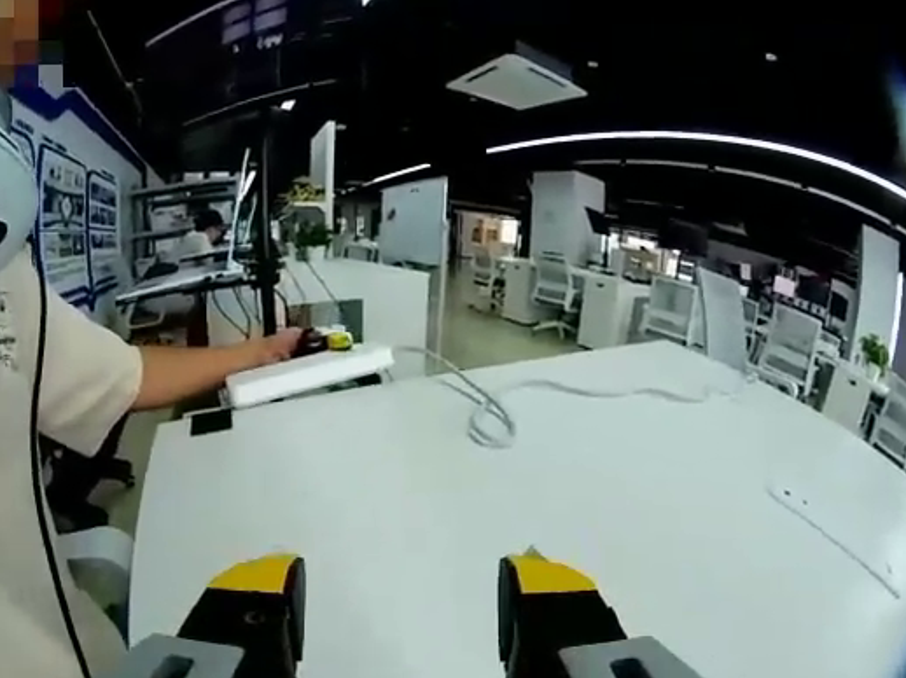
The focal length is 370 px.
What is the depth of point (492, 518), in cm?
26.4
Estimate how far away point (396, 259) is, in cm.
276.3
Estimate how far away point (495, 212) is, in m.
5.332
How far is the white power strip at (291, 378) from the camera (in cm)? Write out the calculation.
Real size ≈ 21.8 cm
Endpoints: (230, 394), (391, 352)
Size in pixels = √((391 - 230)² + (394 - 352)²) = 166 px
Depth = focal length · real size / size in pixels = 370 · 21.8 / 166 = 48.6 cm
